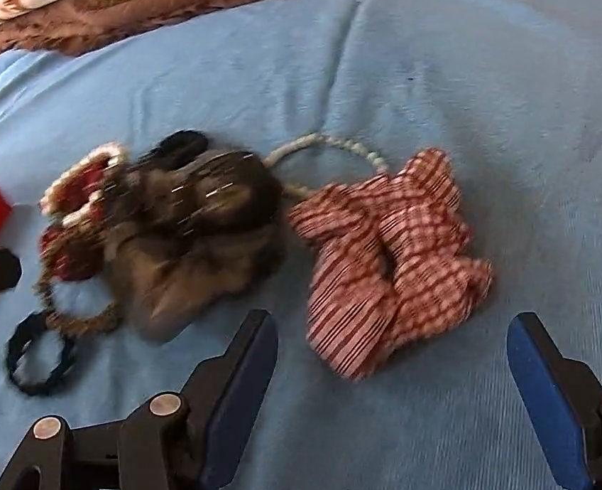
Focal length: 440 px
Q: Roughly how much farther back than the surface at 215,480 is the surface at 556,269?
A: 3.2 inches
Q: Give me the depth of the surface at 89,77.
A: 17.0 inches
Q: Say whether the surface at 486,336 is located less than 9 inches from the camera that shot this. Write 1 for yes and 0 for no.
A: 1
